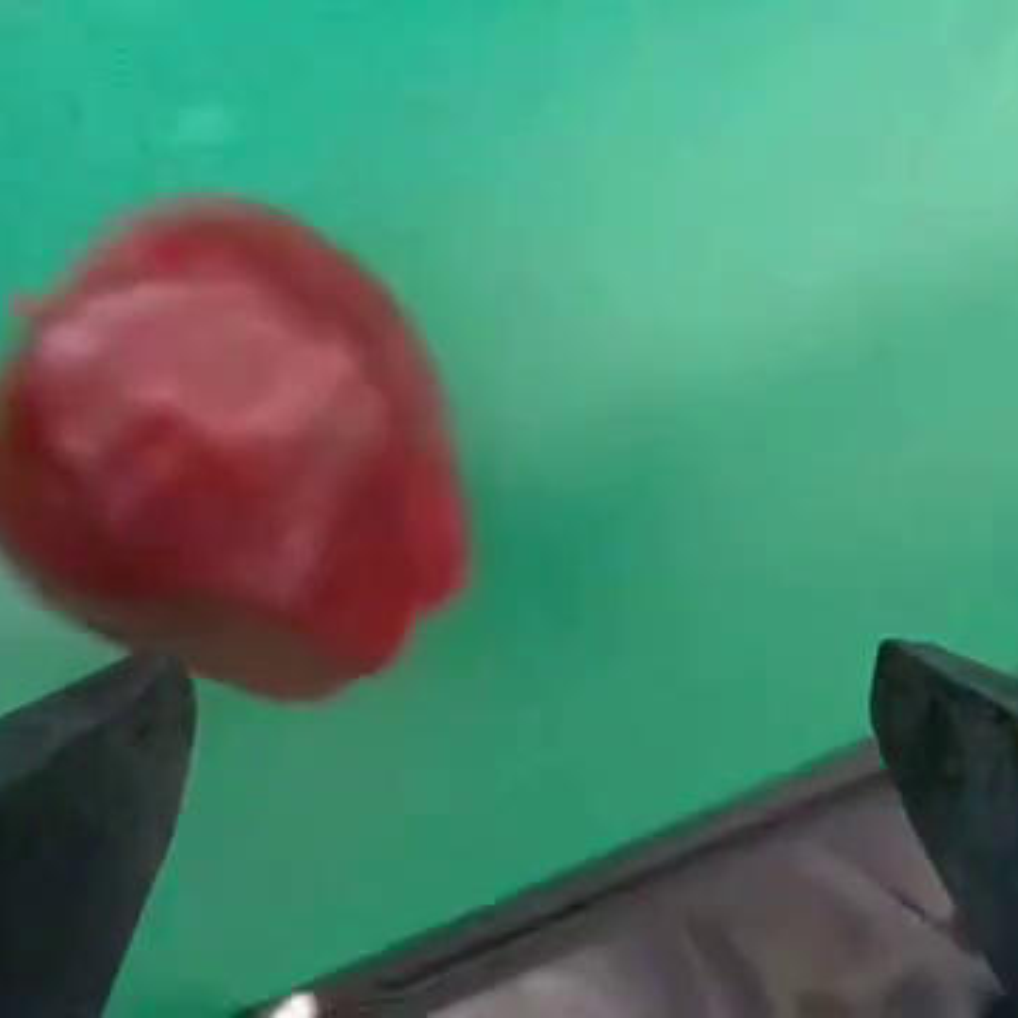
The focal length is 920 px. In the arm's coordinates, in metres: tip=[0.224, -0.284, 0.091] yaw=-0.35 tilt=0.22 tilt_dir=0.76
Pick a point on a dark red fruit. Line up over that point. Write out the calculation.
Dark red fruit: pixel (219, 493)
Spot straight below the gripper: (464, 540)
Offset right in the image ~ -0.040 m
Offset up in the image ~ 0.020 m
Image right, in the arm's axes = (cos(yaw), sin(yaw)) = (cos(-0.35), sin(-0.35)) = (0.939, -0.343)
Image up, in the arm's axes = (-sin(yaw), cos(yaw)) = (0.343, 0.939)
Move = offset right * image right + offset up * image up = -0.040 * (0.939, -0.343) + 0.020 * (0.343, 0.939) = (-0.031, 0.033) m
Target = tip + move = (0.224, -0.284) + (-0.031, 0.033) = (0.193, -0.251) m
Length of the move = sqrt((-0.031)**2 + 0.033**2) = 0.045 m
Lined up before moving (within 0.02 m)? 0.045 >= 0.02, so no
